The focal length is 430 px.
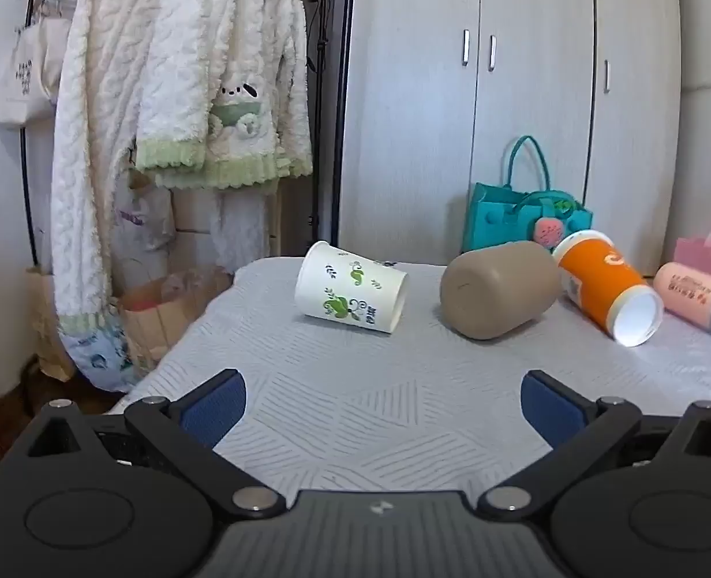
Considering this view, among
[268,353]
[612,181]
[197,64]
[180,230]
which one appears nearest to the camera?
[268,353]

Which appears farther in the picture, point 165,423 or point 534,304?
point 534,304

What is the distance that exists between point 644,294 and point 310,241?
114.9 centimetres

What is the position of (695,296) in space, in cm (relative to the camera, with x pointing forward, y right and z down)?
(37.9, 38.7, 1.3)

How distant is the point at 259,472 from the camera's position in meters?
0.19

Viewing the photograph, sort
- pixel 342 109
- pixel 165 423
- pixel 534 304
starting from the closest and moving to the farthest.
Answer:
1. pixel 165 423
2. pixel 534 304
3. pixel 342 109

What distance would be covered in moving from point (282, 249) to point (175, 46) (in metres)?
0.78

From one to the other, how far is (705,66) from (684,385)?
120.3 cm

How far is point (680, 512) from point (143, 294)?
1183mm

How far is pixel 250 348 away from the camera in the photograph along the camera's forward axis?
31.5cm

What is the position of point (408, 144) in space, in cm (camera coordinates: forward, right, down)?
(103.5, 13.1, -36.3)

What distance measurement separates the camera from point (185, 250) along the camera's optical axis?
4.207ft

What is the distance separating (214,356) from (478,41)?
101.8cm

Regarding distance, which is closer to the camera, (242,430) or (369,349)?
(242,430)

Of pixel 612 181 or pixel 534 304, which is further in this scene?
pixel 612 181

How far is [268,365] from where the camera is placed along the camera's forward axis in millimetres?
296

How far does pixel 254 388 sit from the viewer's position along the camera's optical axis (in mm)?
266

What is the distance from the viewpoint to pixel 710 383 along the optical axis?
0.27 m

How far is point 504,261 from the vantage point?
1.115ft

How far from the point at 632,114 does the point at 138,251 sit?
61.80 inches

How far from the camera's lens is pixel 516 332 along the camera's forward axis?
0.37 m

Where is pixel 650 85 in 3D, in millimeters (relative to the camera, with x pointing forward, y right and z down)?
(946, 870, -599)

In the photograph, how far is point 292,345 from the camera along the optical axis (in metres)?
0.33
